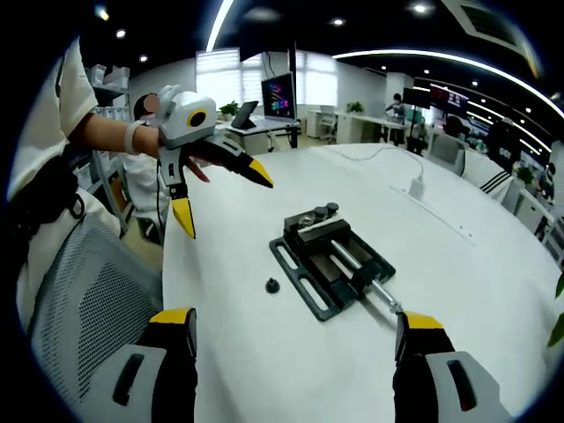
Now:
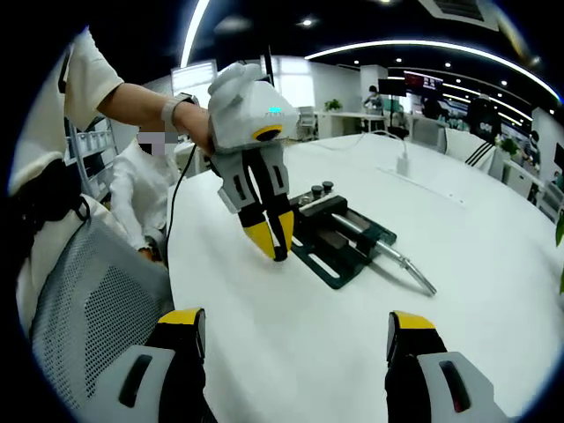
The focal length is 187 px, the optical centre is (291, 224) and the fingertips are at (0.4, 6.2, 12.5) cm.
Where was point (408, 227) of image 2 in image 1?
[410, 258]
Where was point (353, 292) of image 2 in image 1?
[340, 326]
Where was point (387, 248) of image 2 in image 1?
[381, 289]
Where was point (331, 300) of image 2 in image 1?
[317, 330]
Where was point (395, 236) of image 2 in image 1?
[393, 271]
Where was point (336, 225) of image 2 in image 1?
[334, 252]
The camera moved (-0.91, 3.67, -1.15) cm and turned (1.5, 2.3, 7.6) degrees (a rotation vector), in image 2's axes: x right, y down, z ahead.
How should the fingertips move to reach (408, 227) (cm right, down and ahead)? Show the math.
Same point in image 1: (410, 258)
Lens distortion: too large to triangulate
Depth by eye ≈ 27.5 cm
Right of the camera ≈ 19.9 cm
Down from the camera ≈ 0.6 cm
From the fingertips = (right, down, depth) - fingertips = (19.9, 0.6, 27.5) - (0.4, 6.2, 12.5) = (19.5, -5.6, 15.0) cm
If I closed now, would that point be between the fingertips? no
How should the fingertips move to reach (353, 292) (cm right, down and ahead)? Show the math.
Same point in image 1: (340, 326)
Lens distortion: too large to triangulate
Depth by eye ≈ 19.6 cm
Right of the camera ≈ 7.1 cm
Down from the camera ≈ 7.8 cm
From the fingertips = (right, down, depth) - fingertips = (7.1, 7.8, 19.6) - (0.4, 6.2, 12.5) = (6.7, 1.6, 7.1) cm
If I closed now, would that point be between the fingertips? no
